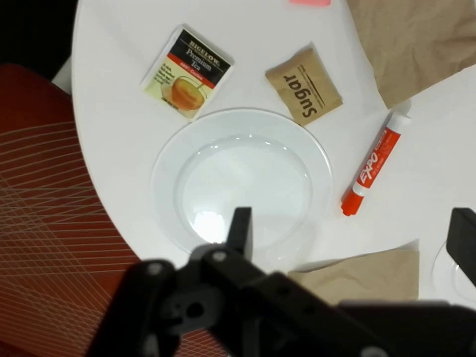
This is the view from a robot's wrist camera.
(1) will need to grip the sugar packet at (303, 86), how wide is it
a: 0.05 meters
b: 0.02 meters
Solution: a
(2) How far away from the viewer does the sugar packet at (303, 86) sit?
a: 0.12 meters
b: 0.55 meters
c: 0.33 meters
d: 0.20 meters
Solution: c
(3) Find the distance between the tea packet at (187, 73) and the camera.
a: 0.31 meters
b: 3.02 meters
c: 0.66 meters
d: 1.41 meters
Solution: a
